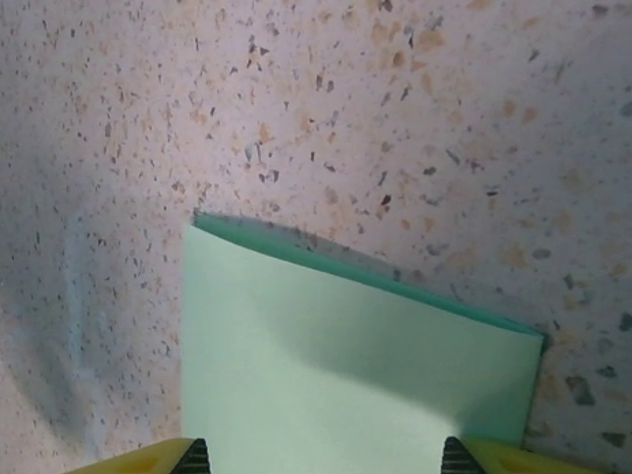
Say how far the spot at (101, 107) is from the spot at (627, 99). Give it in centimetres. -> about 15.4 cm
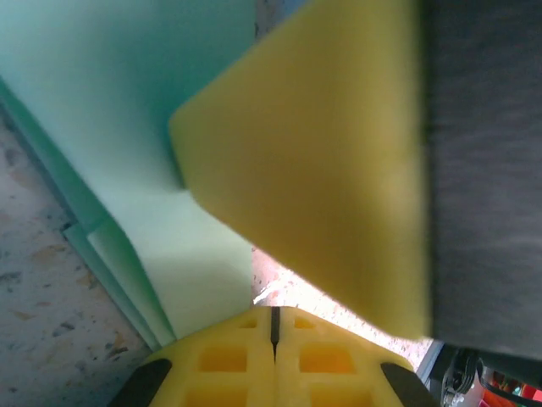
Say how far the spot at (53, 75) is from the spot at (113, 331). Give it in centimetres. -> about 4.6 cm
